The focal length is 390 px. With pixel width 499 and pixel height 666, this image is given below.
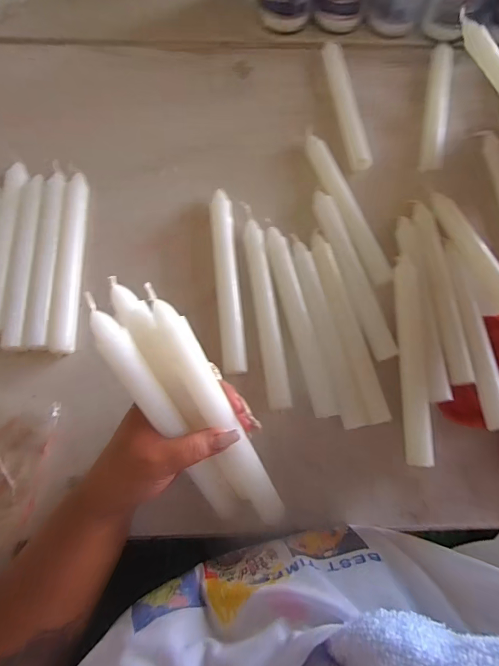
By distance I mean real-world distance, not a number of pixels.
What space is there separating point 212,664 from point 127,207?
0.42m

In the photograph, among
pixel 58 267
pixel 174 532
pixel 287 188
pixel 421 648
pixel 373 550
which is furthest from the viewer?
pixel 287 188

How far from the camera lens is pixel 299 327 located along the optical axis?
1.267 ft

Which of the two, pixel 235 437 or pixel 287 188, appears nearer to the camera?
pixel 235 437

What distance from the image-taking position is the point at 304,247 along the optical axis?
41.0cm

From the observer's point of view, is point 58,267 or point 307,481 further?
point 58,267

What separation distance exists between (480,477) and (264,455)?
19.6cm

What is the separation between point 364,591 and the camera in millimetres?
239

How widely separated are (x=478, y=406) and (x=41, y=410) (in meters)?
0.41

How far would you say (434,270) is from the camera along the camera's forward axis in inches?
15.80

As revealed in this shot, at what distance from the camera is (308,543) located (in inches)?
12.00

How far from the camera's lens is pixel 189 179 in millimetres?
463

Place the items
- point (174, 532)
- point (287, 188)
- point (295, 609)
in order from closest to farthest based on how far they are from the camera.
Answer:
point (295, 609), point (174, 532), point (287, 188)

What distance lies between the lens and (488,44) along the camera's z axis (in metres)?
0.43

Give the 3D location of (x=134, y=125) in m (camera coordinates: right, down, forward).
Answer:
(-0.142, -0.257, 0.484)

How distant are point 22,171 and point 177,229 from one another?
0.19 meters

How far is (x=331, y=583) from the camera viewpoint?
0.818 feet

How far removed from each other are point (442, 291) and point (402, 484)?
0.634 ft

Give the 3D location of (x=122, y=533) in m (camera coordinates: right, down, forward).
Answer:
(-0.102, 0.161, 0.313)

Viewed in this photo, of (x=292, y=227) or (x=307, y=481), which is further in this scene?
(x=292, y=227)

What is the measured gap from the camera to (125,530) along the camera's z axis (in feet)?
1.04

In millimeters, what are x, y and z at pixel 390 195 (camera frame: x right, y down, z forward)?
(159, -155, 440)

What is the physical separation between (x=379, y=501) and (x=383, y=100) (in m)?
0.46
